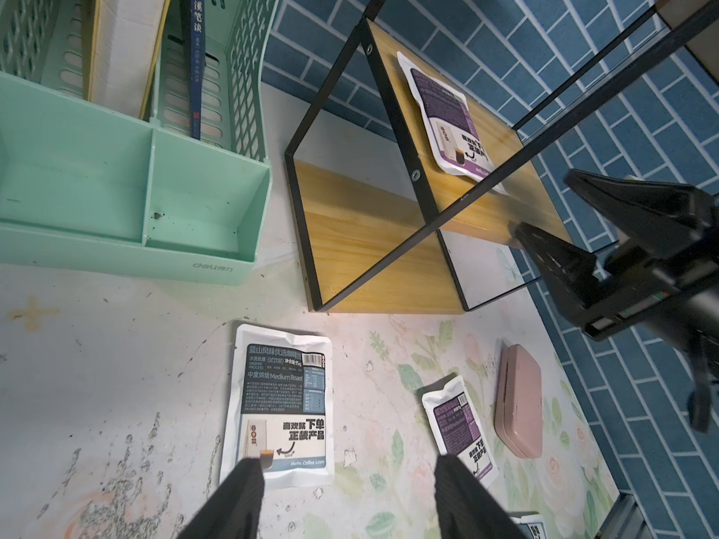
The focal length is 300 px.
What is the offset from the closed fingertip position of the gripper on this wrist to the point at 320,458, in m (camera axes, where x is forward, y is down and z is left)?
(0.163, 0.100, 0.031)

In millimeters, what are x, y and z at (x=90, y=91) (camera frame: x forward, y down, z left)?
(233, -127, 206)

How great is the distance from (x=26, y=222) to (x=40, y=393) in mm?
104

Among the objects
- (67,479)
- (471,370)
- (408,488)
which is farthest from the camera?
(471,370)

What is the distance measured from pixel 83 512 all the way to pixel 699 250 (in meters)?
0.388

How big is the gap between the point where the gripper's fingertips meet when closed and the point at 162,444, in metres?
0.183

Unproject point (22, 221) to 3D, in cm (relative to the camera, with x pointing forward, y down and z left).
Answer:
(19.0, -3.0, 21.8)

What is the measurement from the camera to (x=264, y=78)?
46.5 cm

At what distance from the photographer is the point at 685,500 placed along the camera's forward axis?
542 millimetres

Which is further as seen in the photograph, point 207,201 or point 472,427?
point 472,427

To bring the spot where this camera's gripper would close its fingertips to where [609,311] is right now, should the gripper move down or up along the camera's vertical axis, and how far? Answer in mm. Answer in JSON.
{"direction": "up", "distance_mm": 28}

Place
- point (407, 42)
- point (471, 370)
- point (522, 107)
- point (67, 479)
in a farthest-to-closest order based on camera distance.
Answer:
point (522, 107)
point (407, 42)
point (471, 370)
point (67, 479)

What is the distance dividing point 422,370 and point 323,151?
0.324 metres

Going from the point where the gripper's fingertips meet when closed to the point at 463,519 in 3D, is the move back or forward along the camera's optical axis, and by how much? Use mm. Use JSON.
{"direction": "back", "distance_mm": 25}

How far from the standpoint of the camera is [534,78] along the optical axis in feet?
2.019

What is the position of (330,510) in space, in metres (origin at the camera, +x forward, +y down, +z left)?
(0.248, 0.195, 0.025)

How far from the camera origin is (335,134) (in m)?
0.497

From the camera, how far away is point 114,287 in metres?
0.225

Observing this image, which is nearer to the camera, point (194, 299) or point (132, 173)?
point (132, 173)

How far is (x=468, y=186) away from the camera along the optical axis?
253 millimetres

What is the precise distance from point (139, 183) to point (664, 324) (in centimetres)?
38.0

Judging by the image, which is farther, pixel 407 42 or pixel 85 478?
pixel 407 42

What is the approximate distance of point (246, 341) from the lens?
0.849 ft

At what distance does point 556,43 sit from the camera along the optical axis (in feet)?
1.859

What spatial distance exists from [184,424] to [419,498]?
0.797 ft

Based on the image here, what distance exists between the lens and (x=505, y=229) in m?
0.272

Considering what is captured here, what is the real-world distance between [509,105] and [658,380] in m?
0.576
